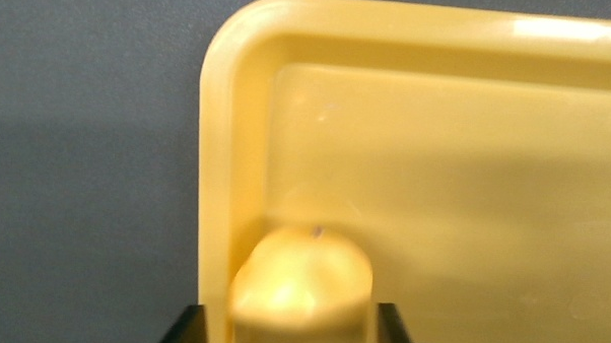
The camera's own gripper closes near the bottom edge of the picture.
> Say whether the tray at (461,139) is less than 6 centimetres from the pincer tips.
Nope
